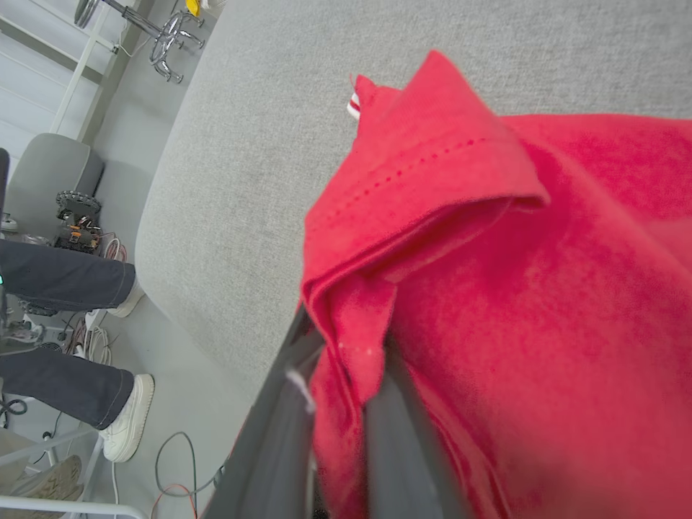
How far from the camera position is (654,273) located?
0.105 m

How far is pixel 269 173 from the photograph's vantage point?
0.280 meters

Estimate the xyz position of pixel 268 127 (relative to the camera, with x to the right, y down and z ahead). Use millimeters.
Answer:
(-65, -111, 293)

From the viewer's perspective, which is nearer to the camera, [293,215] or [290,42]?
[293,215]

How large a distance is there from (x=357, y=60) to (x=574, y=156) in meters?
0.166

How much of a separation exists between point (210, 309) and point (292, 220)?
12.4 centimetres

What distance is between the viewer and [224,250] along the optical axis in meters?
0.304

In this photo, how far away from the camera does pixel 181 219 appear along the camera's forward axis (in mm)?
371

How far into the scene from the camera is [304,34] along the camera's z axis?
0.958 feet

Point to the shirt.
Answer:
[550, 253]

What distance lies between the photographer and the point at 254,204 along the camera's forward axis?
28.6 cm

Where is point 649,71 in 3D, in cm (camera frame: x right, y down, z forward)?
(11.6, -7.1, 13.5)

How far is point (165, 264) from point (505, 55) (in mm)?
364

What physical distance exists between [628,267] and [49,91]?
11.547 feet

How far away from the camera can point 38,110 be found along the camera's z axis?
2.445 metres

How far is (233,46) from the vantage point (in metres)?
0.389

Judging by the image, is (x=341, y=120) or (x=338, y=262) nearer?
(x=338, y=262)

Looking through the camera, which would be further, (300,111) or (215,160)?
(215,160)
